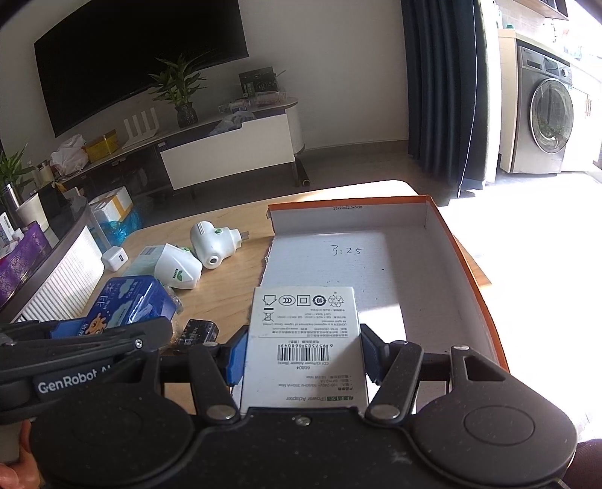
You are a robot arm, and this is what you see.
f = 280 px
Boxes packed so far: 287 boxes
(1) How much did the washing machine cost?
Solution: The photo doesn't show what the washing machine cost, so I can't tell.
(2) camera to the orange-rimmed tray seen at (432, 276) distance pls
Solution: roughly 29.8cm
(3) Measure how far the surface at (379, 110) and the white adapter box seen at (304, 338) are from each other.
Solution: roughly 170.1cm
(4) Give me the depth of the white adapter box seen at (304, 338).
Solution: roughly 12.2cm
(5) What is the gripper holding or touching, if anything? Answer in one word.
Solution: Box
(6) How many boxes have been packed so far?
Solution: So far, 287 boxes have been packed.
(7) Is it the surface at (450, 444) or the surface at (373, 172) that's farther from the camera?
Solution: the surface at (373, 172)
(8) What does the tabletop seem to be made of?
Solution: The tabletop seems to be made of light-coloured wood.
